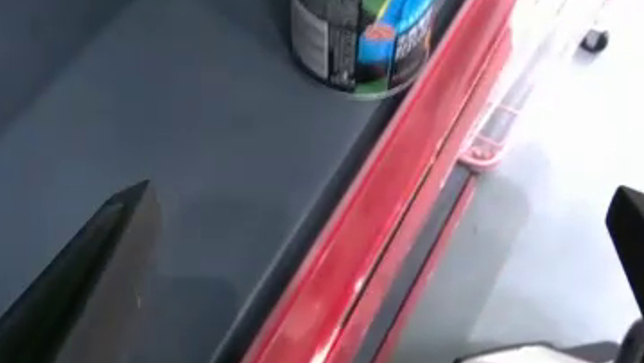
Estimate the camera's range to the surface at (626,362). 15.0 inches.
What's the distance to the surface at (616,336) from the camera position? 47.1 inches.
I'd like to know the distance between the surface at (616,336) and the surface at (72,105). 48.5 inches.
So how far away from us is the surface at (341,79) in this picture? 10.8 inches.
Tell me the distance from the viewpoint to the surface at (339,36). 9.9 inches.
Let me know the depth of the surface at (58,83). 11.3 inches.
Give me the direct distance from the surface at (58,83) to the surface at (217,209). 4.1 inches.
